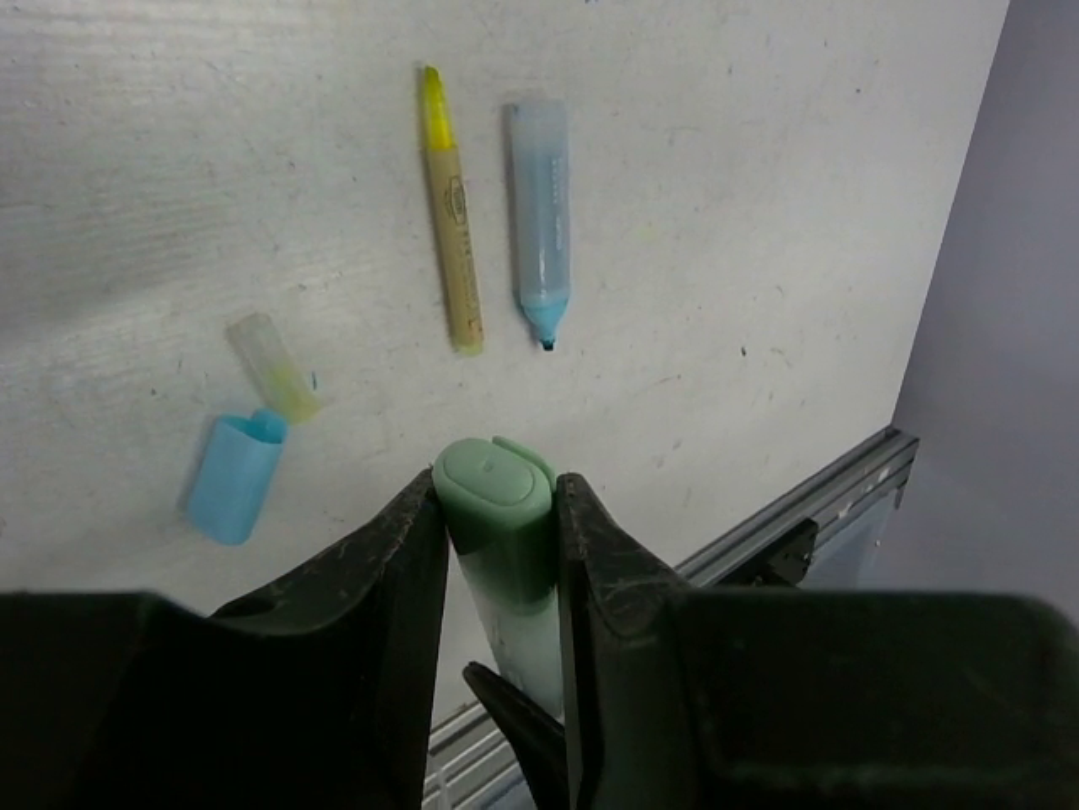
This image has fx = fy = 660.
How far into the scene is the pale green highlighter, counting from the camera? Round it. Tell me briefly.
Around 13 centimeters.
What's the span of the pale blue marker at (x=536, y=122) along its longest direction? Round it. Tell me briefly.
Somewhere around 10 centimeters.
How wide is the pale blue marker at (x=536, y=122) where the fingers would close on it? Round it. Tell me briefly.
The pale blue marker at (x=536, y=122): about 2 centimeters.
